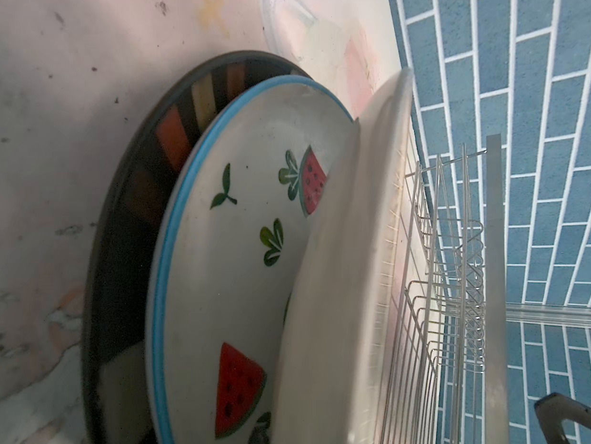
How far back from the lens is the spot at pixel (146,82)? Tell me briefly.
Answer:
Somewhere near 12.0 centimetres.
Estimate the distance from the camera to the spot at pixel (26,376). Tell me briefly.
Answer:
That's 8.0 centimetres.
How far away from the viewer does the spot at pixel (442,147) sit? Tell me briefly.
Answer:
Its depth is about 57.6 centimetres.
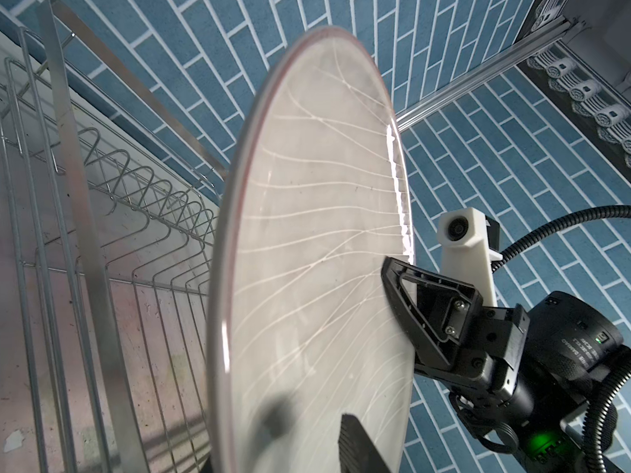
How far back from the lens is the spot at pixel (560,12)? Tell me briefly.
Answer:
Somewhere near 78.7 centimetres.
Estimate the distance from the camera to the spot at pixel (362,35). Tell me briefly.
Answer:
That's 57.2 centimetres.
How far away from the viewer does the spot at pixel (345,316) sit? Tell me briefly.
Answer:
Its depth is about 14.0 centimetres.
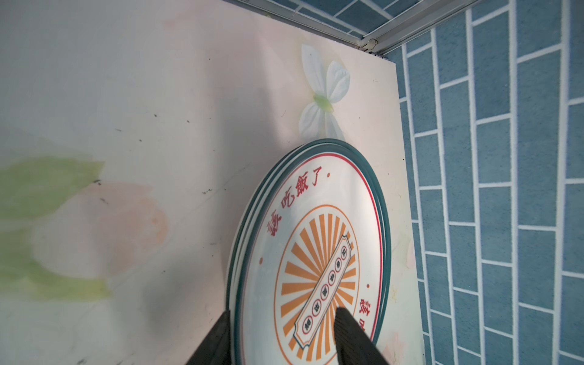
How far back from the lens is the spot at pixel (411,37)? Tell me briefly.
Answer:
Somewhere near 33.4 centimetres.
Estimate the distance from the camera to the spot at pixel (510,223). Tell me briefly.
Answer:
That's 31.0 centimetres.
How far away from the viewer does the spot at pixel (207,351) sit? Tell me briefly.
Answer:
Its depth is about 6.9 centimetres.
